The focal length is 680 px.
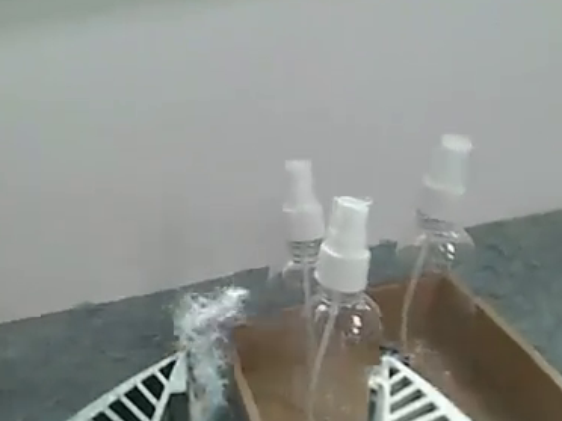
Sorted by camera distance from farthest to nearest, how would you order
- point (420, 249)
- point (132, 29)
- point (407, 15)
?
1. point (407, 15)
2. point (132, 29)
3. point (420, 249)

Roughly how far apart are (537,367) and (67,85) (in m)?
0.32

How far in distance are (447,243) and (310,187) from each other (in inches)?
3.34

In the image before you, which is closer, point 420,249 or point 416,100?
point 420,249

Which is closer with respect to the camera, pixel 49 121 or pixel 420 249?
pixel 420 249

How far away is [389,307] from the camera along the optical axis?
438mm

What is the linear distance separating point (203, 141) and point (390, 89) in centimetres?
13.8

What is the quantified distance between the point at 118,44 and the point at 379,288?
0.23m

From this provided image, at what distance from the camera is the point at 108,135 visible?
18.14 inches

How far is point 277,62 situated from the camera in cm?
47.2

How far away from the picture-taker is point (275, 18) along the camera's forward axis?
45.8 cm

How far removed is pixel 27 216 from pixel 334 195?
0.748 ft

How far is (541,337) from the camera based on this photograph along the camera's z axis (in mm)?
441

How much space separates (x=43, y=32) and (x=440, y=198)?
257mm

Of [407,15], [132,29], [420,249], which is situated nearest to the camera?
[420,249]

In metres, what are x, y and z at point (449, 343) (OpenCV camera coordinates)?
(0.105, 0.083, 0.435)

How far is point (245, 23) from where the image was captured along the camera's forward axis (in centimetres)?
45.4

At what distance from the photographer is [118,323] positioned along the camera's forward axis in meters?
0.48

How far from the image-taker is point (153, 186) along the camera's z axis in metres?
0.49

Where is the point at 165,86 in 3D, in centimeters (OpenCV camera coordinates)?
(-7.7, -8.3, 45.8)

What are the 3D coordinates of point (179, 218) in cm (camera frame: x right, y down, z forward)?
(-7.5, 0.5, 50.1)

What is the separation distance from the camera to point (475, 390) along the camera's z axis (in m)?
0.40

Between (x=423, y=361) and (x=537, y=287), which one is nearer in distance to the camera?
(x=423, y=361)
